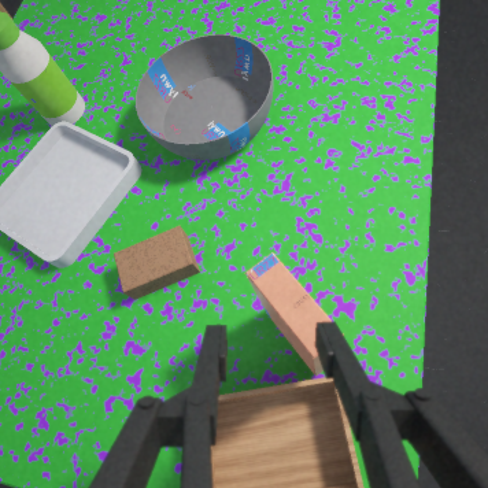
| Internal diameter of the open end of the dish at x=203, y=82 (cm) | 12.4 |
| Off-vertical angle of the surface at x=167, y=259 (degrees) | 90 |
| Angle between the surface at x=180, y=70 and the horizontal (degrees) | 71 |
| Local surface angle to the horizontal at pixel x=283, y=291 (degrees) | 0 |
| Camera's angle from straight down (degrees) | 27 |
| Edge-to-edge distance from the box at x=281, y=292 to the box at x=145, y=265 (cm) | 6.6 |
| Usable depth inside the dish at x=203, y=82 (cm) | 3.7 |
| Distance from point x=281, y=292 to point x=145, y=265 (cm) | 14.3 |
